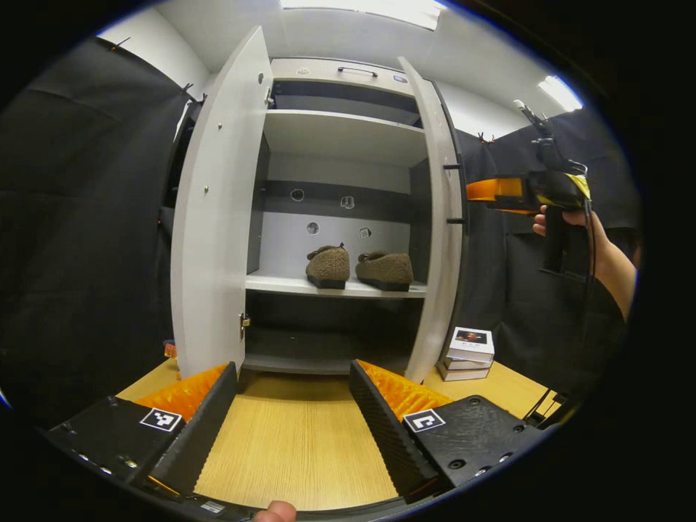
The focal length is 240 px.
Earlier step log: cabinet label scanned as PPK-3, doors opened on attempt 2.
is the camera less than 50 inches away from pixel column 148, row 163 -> yes
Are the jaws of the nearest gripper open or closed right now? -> Open
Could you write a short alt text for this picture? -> A fisheye view shows a gripper facing an open cabinet with a pair of brown fuzzy shoes on a shelf.
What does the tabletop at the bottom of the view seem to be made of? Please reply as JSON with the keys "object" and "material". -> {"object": "tabletop", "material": "wood or wood-look laminate"}
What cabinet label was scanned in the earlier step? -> PPK-3
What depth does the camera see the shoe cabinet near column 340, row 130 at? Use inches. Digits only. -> 19.9
